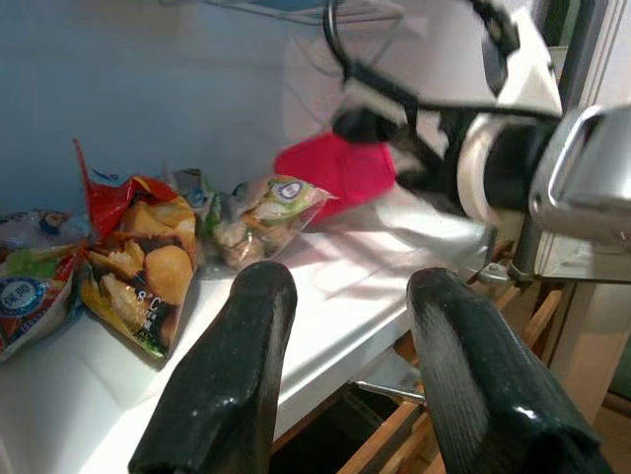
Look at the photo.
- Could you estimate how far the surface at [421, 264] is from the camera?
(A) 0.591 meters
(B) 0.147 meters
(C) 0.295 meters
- C
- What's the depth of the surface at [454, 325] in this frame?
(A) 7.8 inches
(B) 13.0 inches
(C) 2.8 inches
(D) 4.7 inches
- C
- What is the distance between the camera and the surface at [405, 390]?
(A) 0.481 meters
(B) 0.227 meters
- B
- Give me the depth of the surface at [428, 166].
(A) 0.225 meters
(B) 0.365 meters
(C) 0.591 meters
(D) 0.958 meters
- A
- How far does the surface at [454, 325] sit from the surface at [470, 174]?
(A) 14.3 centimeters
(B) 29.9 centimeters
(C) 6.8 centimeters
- A
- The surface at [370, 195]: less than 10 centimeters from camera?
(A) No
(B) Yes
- A
